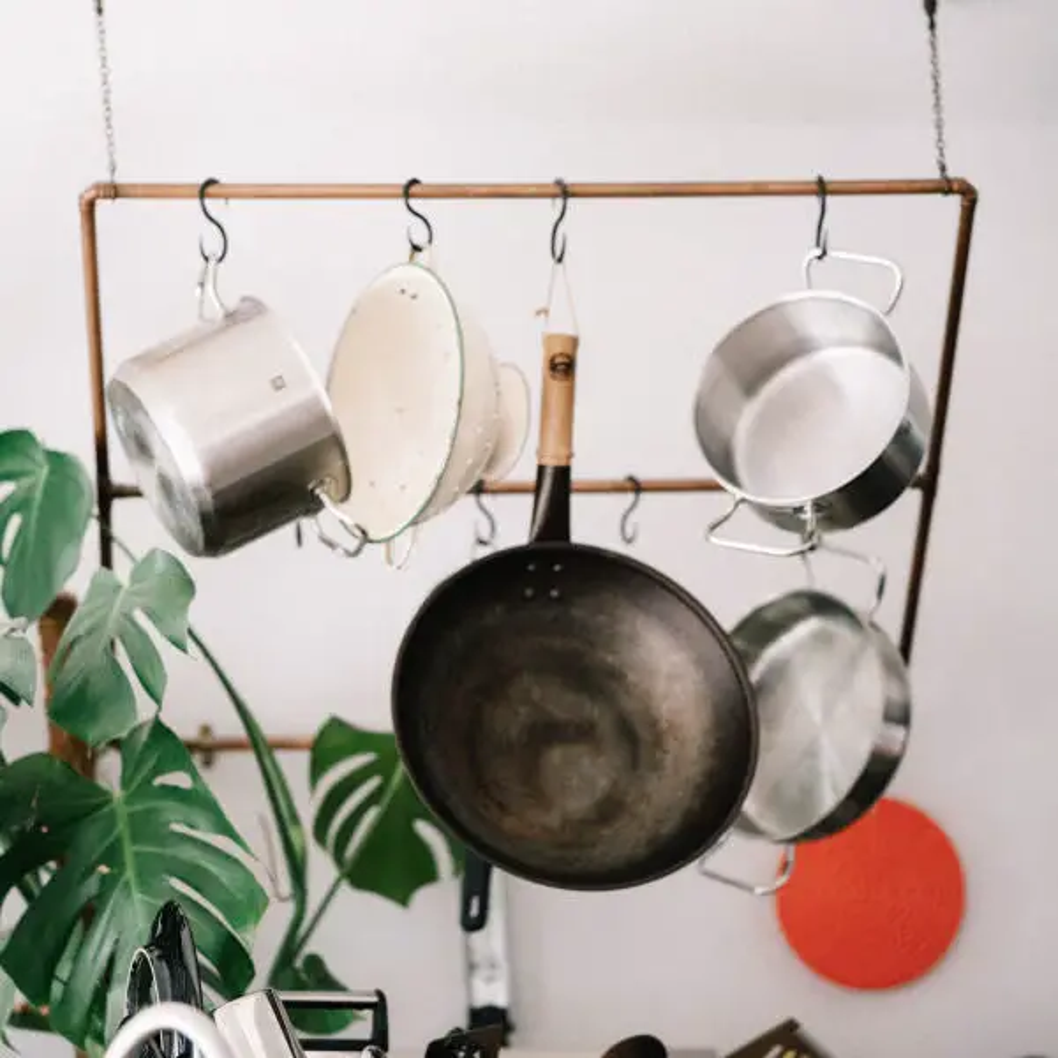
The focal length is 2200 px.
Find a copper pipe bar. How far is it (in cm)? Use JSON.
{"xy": [547, 187], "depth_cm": 187.9}
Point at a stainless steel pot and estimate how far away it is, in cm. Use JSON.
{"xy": [819, 718], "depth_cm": 201.3}
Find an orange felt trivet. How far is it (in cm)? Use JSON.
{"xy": [875, 900], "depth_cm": 233.7}
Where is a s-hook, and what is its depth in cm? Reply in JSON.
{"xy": [214, 223], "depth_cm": 182.2}
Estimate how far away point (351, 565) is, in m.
2.309
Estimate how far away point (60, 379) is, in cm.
225.2
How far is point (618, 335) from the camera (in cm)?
226.5
